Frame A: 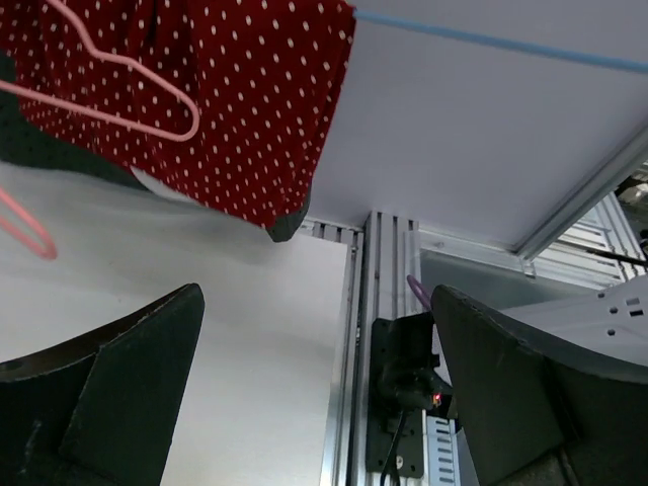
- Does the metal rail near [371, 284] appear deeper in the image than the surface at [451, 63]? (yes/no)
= yes
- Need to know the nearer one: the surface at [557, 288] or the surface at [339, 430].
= surface at [339, 430]
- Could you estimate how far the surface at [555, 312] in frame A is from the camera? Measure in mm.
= 338
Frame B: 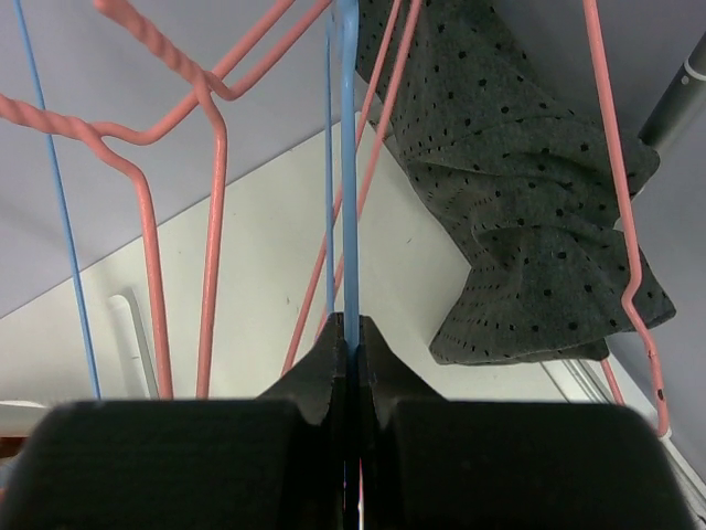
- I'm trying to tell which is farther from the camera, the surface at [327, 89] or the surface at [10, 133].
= surface at [327, 89]
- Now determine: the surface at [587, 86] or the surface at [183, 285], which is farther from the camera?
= surface at [183, 285]
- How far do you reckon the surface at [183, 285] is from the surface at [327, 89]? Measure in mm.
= 333
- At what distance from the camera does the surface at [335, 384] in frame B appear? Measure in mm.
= 86
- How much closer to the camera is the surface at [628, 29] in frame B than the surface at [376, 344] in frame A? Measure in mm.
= 279
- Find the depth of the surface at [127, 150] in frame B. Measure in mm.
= 502
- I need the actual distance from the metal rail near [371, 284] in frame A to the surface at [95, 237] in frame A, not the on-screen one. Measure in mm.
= 409
